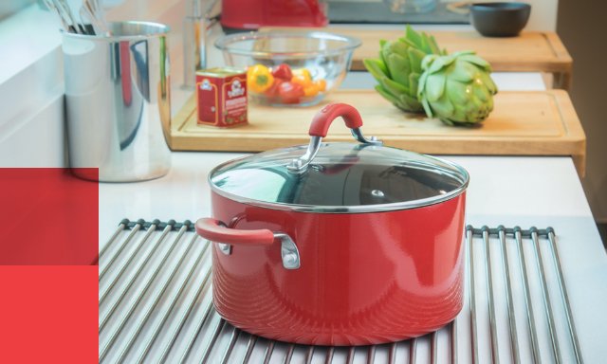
> Say which is more distant from the camera: the wooden cutting board @ (400, 127) or the glass pot lid @ (340, 173). Return JSON.
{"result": "wooden cutting board"}
> Quick one: the glass mixing bowl @ (289, 64) or the stainless steel lid rim @ (346, 208), which is farther out from the camera? Return JSON.
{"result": "glass mixing bowl"}
> Depth reading at the red cooking pot @ (337, 240)? Give it in m. Return JSON.
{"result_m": 1.39}
